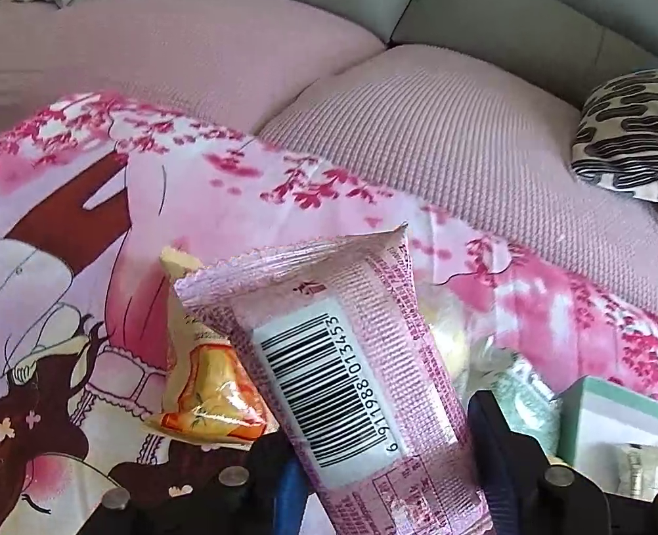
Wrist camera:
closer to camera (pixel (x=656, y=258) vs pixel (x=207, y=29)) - Pixel (x=656, y=258)
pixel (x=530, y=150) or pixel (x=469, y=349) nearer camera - Pixel (x=469, y=349)
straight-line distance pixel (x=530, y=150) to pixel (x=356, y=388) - 433 millimeters
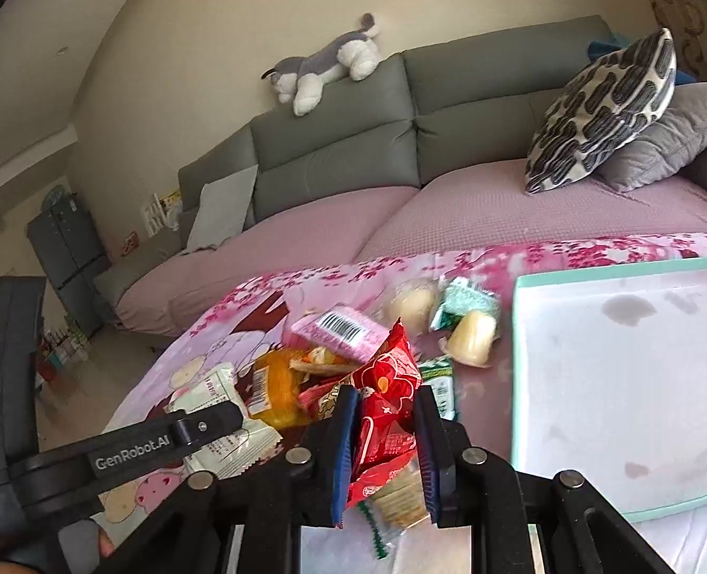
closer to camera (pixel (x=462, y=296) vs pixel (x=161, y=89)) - Pixel (x=462, y=296)
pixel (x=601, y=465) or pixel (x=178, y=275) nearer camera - Pixel (x=601, y=465)
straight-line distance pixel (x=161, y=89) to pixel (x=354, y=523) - 2533 millimeters
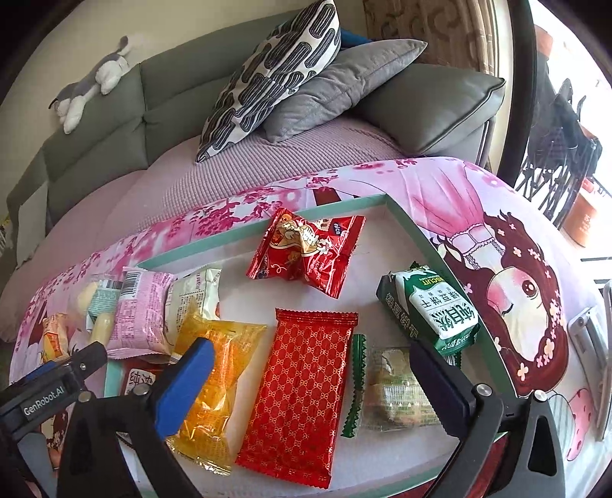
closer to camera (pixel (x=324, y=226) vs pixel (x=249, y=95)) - Pixel (x=324, y=226)
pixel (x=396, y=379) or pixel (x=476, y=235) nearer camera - Pixel (x=396, y=379)
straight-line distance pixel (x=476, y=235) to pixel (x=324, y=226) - 168 millimeters
